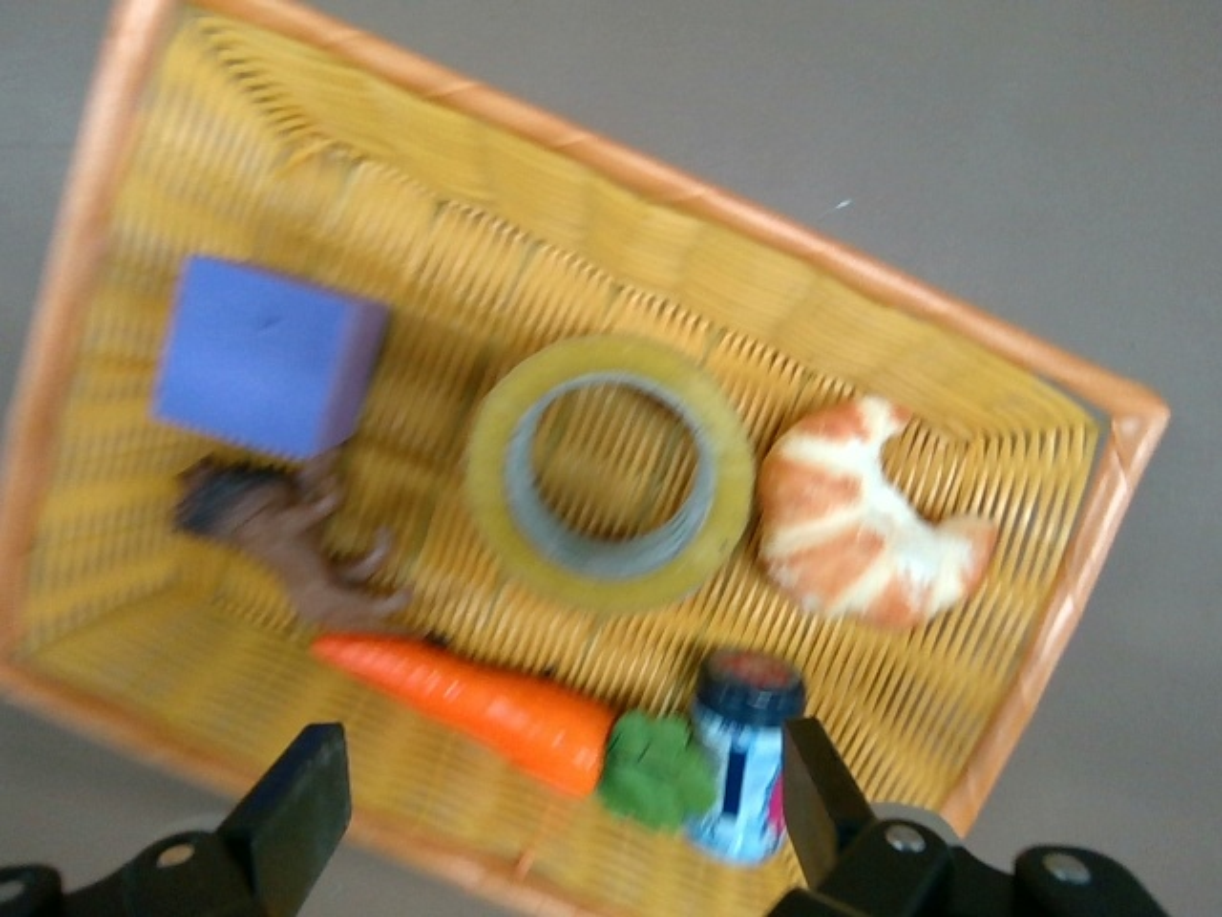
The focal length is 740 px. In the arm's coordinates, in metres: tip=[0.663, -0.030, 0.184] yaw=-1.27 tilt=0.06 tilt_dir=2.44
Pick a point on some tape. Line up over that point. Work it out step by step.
Tape: pixel (646, 572)
Where the gripper would land: (605, 548)
Error right in the picture ~ 0.017 m
Error up in the picture ~ -0.003 m
Picture right, in the arm's axes = (cos(yaw), sin(yaw)) = (cos(-1.27), sin(-1.27)) = (0.296, -0.955)
Picture up, in the arm's axes = (-sin(yaw), cos(yaw)) = (0.955, 0.296)
Move = error right * picture right + error up * picture up = 0.017 * (0.296, -0.955) + (-0.003) * (0.955, 0.296) = (0.002, -0.017) m
Goal = tip + move = (0.663, -0.030) + (0.002, -0.017) = (0.665, -0.047) m
Length of the move = sqrt(0.002**2 + (-0.017)**2) = 0.017 m
Lined up already (within 0.02 m)? 0.017 < 0.02, so yes
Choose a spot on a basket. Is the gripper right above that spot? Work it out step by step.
Basket: pixel (256, 132)
Where the gripper would land: (605, 548)
Error right in the picture ~ -0.138 m
Error up in the picture ~ 0.172 m
Picture right, in the arm's axes = (cos(yaw), sin(yaw)) = (cos(-1.27), sin(-1.27)) = (0.296, -0.955)
Picture up, in the arm's axes = (-sin(yaw), cos(yaw)) = (0.955, 0.296)
Move = error right * picture right + error up * picture up = -0.138 * (0.296, -0.955) + 0.172 * (0.955, 0.296) = (0.123, 0.183) m
Goal = tip + move = (0.663, -0.030) + (0.123, 0.183) = (0.786, 0.153) m
Length of the move = sqrt(0.123**2 + 0.183**2) = 0.220 m
Lined up (within 0.02 m)? 0.220 >= 0.02, so no
